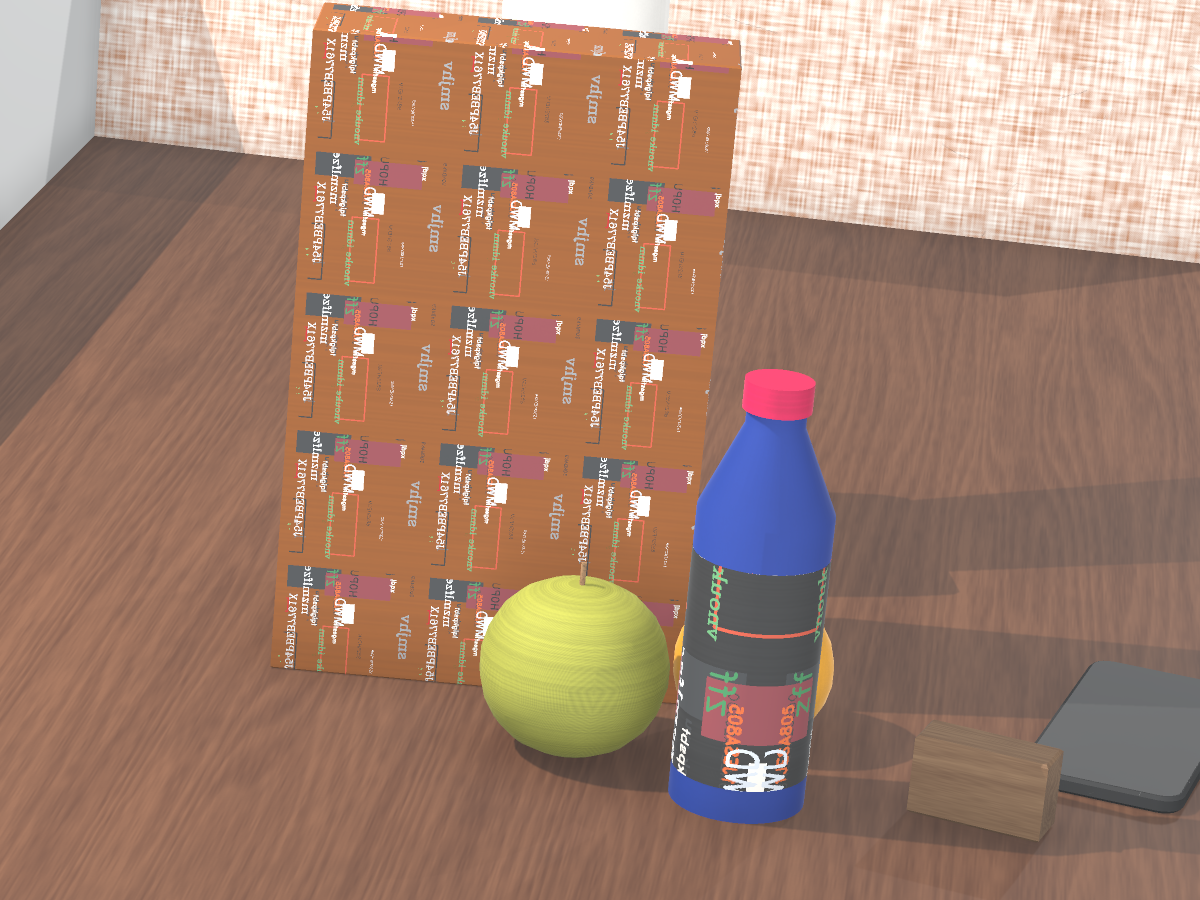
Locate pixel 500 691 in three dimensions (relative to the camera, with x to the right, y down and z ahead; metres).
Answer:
(-0.043, 0.106, 1.770)

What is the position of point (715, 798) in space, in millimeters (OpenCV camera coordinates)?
(50, 150, 1742)

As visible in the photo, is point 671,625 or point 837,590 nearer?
point 671,625

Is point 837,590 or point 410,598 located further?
point 837,590

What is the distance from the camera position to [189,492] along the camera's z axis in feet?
6.836

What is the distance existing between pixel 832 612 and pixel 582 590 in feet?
0.838

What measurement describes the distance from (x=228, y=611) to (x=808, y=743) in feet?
1.061

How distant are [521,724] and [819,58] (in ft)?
3.273

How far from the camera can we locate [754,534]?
170.3 centimetres

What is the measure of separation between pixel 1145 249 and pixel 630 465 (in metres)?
0.937

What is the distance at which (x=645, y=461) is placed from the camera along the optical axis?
182.9 centimetres

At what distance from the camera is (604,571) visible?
1.847 meters

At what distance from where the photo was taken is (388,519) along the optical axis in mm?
1841

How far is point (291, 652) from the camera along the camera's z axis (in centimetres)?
186.3

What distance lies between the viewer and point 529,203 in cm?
179.3

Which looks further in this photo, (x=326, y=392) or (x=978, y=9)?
(x=978, y=9)

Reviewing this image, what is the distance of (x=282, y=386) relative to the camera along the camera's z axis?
2.264 meters
